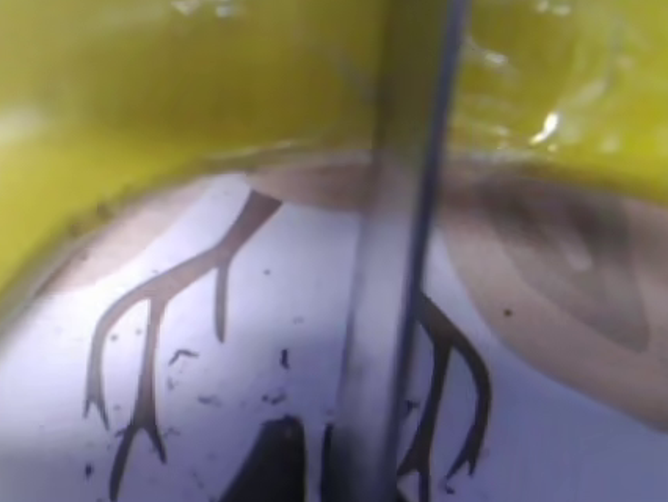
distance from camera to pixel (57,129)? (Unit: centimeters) 9 centimeters
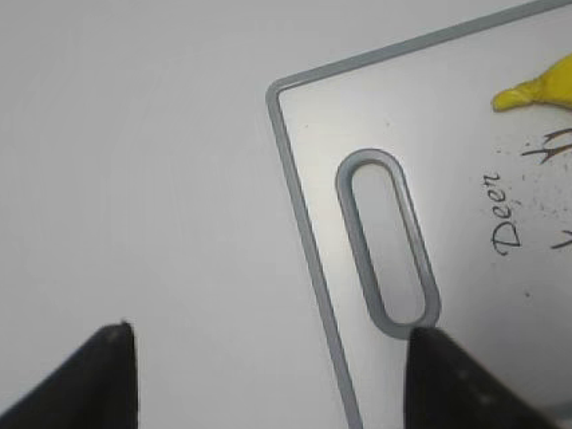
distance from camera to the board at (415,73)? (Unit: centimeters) 38 centimeters
